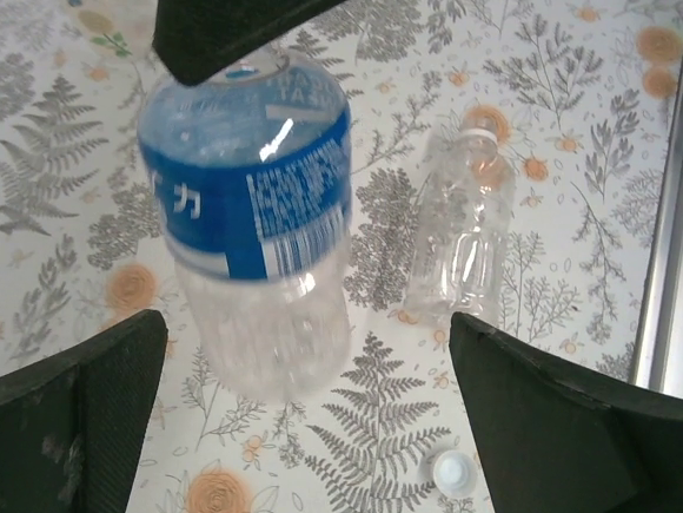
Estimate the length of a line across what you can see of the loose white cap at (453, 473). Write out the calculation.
Physical size ~ 3.3 cm
Edges: (453, 449), (453, 499)
Apparent size = 499 - 449 = 50 px
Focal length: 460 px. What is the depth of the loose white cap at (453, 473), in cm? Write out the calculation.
Depth = focal length * physical size / apparent size = 460 * 3.3 / 50 = 30.4 cm
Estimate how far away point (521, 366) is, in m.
0.096
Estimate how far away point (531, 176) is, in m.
0.381
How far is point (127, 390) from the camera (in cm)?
12.1
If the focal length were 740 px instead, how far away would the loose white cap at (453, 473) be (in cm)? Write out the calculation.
Depth = focal length * physical size / apparent size = 740 * 3.3 / 50 = 48.8 cm
